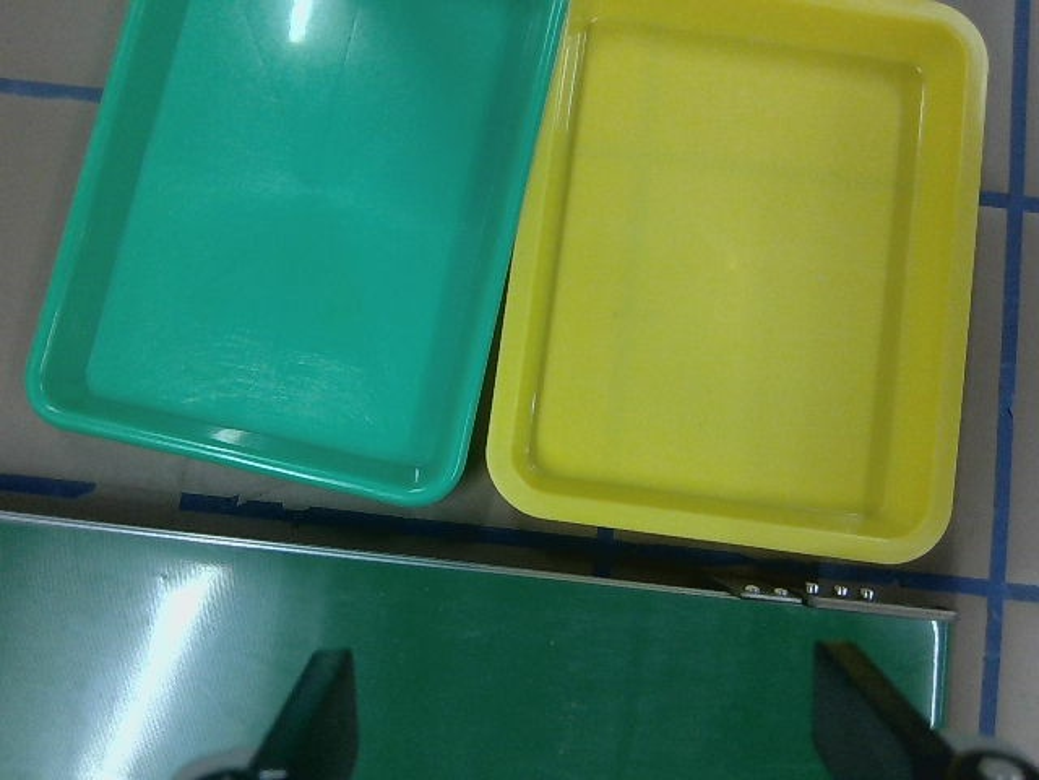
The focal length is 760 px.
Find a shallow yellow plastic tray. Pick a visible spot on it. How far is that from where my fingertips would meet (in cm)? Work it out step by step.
Where the fingertips would meet: at (578, 662), depth ≈ 16.0 cm
Shallow yellow plastic tray: at (734, 340), depth ≈ 45.0 cm
Forward = object depth - fingertip depth = 45.0 - 16.0 = 29.0 cm
Right of the fingertips ≈ 11.4 cm
Down from the fingertips ≈ -8.7 cm
Total distance = √(forward² + right² + down²) = √(29.0² + 11.4² + (-8.7)²) = 32.4 cm
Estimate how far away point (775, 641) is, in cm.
37.2
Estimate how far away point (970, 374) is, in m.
0.45
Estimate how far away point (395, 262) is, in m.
0.45
